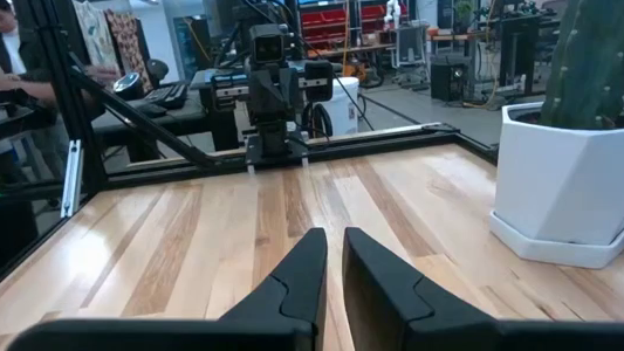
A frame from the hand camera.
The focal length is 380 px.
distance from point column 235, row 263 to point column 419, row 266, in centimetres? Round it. 21 centimetres
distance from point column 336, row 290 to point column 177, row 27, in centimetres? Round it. 510 centimetres
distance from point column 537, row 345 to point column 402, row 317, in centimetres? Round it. 3 centimetres
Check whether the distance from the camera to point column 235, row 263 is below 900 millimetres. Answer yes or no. Yes
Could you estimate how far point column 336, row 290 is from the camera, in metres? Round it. 0.38 metres
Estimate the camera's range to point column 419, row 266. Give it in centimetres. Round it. 40 centimetres
